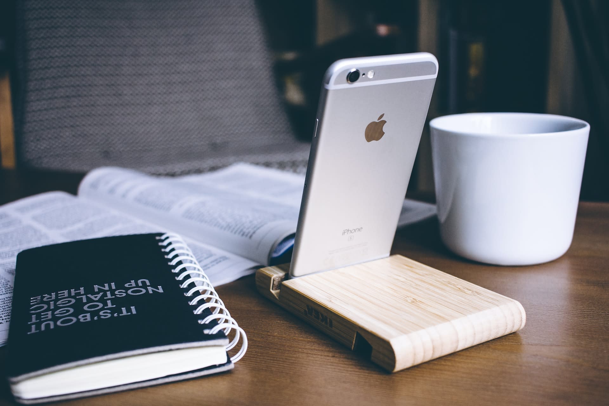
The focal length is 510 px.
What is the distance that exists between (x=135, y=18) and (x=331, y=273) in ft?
4.50

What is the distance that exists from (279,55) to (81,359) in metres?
2.08

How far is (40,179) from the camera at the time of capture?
89 centimetres

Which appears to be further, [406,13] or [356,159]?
[406,13]

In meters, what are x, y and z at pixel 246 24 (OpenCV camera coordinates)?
(-0.19, -0.57, 1.64)

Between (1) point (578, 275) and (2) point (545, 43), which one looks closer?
(1) point (578, 275)

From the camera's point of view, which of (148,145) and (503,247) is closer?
(503,247)

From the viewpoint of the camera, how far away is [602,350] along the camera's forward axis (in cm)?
32

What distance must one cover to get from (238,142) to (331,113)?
128 centimetres

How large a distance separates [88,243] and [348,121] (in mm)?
257

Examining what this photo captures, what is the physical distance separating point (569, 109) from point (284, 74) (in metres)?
0.84

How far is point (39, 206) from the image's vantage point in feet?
2.21

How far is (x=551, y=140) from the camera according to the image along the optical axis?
1.38ft

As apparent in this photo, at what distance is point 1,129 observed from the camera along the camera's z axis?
1354 mm

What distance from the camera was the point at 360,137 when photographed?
37cm

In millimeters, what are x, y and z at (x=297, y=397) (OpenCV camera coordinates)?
(-4, 106, 279)

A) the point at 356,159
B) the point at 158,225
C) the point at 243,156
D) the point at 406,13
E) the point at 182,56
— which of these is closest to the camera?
the point at 356,159

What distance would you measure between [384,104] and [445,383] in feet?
0.62

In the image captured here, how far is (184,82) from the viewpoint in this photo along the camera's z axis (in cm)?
155

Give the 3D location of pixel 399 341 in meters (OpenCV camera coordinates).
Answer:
(0.05, 0.08, 0.29)

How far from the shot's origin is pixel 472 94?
1621 mm

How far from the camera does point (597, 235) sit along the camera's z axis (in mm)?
549

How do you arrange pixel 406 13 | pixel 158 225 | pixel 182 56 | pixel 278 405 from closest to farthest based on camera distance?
pixel 278 405 < pixel 158 225 < pixel 182 56 < pixel 406 13
